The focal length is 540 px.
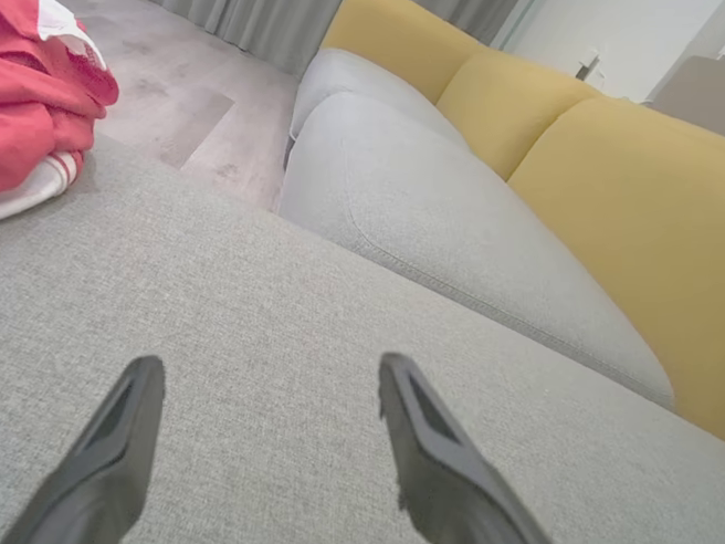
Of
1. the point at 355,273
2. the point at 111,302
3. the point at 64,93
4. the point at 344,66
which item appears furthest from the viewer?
the point at 344,66

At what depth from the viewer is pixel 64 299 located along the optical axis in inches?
8.80

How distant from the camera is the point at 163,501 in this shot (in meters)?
0.173

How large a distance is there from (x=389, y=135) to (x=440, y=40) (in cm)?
181.2

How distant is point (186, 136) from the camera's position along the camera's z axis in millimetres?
1649

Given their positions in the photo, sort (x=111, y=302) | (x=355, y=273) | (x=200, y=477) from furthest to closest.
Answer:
(x=355, y=273)
(x=111, y=302)
(x=200, y=477)

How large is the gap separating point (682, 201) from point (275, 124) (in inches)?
65.04

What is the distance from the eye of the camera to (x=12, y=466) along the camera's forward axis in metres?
0.154

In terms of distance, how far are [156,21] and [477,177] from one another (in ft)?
8.016

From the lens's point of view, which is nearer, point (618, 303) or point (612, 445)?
point (612, 445)

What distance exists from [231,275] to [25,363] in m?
0.140

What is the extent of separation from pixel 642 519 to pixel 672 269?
0.782 m

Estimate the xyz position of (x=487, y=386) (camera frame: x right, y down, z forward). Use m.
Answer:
(0.081, 0.075, 0.365)

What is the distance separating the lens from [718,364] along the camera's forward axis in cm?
84.1

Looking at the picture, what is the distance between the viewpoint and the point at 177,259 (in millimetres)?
299

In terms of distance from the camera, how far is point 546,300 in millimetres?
762

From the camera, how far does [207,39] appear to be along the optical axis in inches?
123.90

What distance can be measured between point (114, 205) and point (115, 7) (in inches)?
113.83

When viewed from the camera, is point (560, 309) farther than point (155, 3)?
No

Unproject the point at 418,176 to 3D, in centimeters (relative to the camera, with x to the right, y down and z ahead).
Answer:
(8.9, -15.6, 94.5)

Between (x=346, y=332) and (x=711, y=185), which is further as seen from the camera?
(x=711, y=185)

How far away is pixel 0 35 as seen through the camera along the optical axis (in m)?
0.269

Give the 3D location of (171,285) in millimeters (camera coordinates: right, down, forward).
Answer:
(-100, 7, 273)
